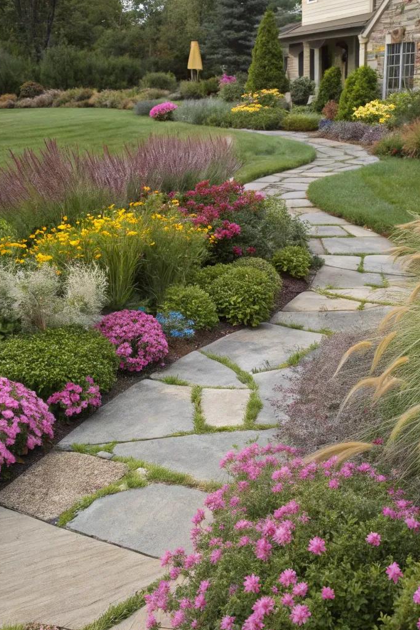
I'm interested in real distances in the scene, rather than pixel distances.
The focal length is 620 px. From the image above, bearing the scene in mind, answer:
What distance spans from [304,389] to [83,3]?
3906cm

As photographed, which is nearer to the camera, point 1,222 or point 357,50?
point 1,222

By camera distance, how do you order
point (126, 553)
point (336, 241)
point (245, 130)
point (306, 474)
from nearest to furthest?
point (306, 474) < point (126, 553) < point (336, 241) < point (245, 130)

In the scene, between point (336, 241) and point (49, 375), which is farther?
point (336, 241)

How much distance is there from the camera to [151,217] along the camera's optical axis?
5005 mm

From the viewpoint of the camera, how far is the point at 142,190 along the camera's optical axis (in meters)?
6.20

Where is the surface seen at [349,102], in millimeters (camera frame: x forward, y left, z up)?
(15934, -3659, 5576)

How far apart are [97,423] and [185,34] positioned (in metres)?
35.4

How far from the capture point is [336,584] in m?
1.54

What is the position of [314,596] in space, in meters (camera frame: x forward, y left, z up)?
(1.51, -0.24, -0.65)

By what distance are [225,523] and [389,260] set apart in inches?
180

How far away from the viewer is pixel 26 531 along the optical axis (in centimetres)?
250

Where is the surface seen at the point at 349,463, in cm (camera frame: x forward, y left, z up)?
(206, -45, -48)

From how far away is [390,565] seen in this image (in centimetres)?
162

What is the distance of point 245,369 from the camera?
3.87m

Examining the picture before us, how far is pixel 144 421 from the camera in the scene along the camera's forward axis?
330cm

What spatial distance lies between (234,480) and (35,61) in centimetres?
3131

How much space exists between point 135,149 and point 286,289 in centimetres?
316

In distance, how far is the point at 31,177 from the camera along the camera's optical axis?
215 inches

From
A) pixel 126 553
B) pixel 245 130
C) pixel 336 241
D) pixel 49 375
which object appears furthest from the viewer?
pixel 245 130

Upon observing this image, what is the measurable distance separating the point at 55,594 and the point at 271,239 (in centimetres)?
425

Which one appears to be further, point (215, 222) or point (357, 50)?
point (357, 50)

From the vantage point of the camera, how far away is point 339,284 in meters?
5.43
